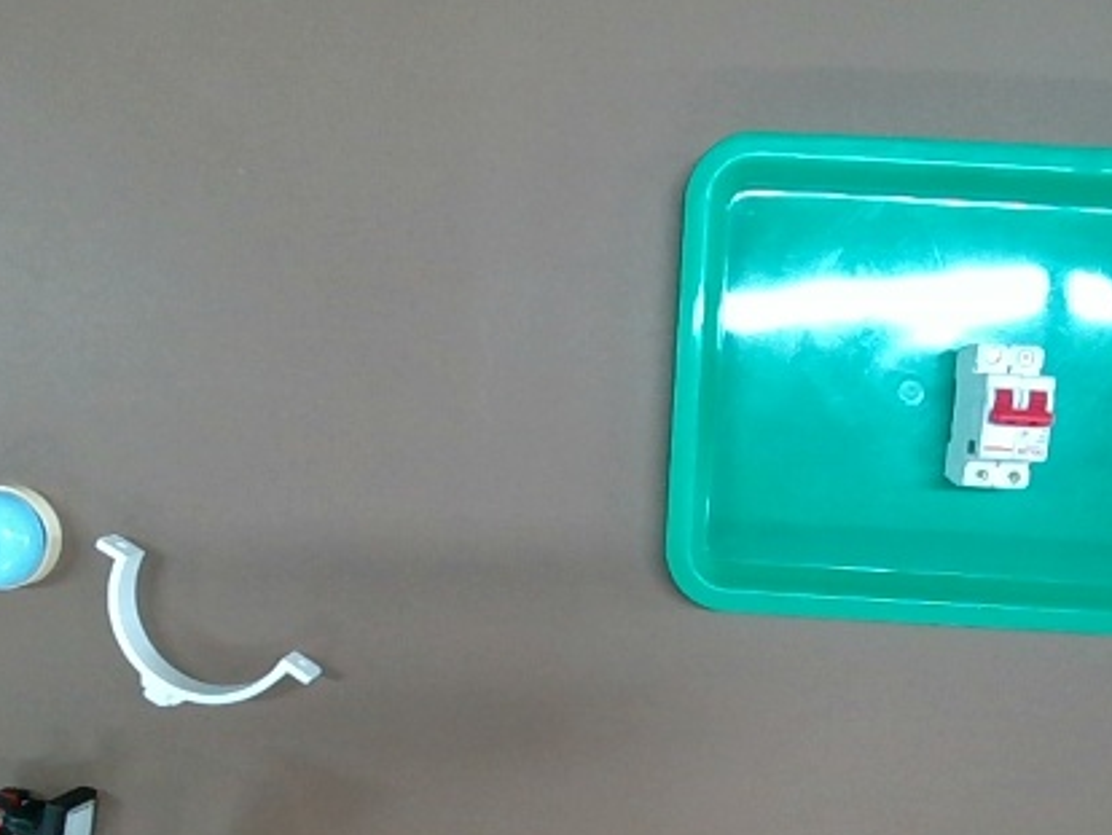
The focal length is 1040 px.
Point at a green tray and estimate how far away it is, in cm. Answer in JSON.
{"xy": [847, 261], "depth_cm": 59.3}
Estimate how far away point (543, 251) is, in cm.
59.9
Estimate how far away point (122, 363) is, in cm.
61.9
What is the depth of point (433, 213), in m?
0.598
